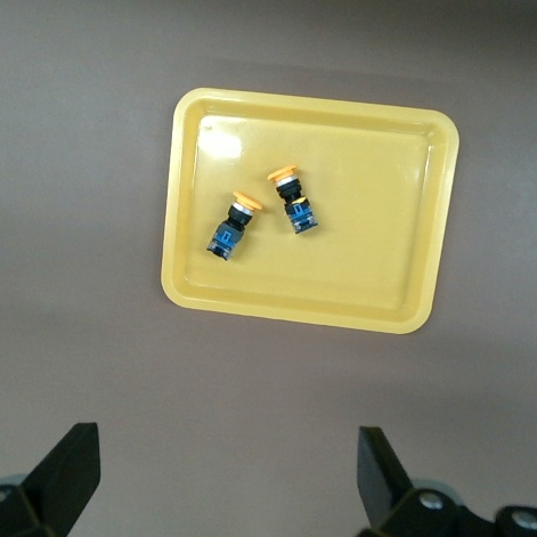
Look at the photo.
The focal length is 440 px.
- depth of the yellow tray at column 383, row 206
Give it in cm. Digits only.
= 54.8
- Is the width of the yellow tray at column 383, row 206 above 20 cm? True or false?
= True
